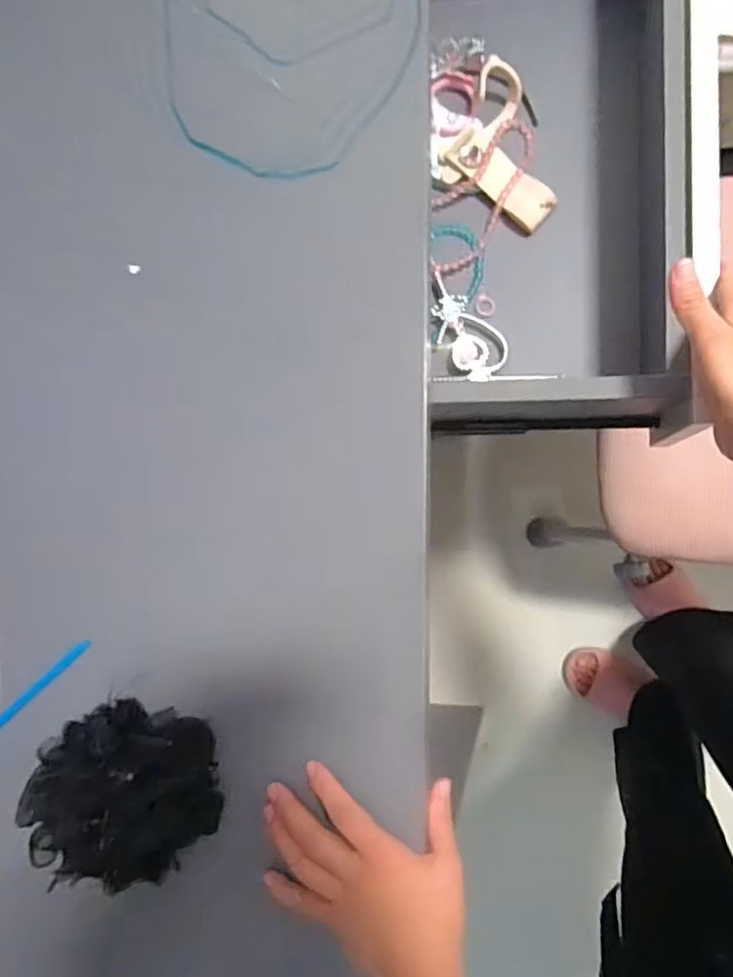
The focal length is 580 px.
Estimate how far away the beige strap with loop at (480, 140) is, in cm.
52.4
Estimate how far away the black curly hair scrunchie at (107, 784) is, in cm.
40.5
